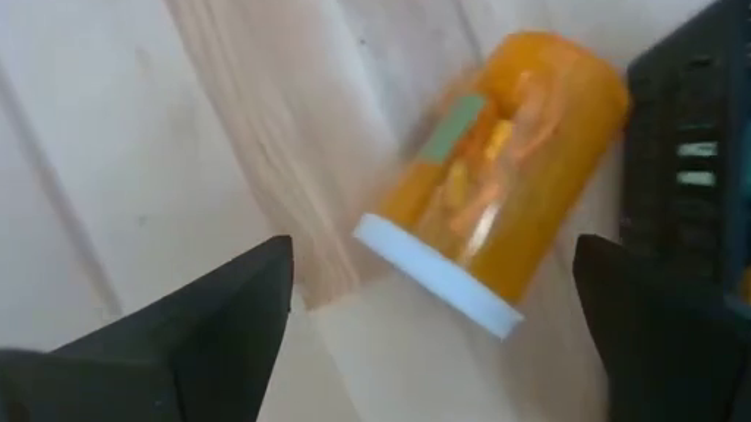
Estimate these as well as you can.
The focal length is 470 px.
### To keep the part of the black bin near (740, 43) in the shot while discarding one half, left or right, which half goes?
left

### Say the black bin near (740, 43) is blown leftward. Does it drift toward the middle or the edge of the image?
the middle

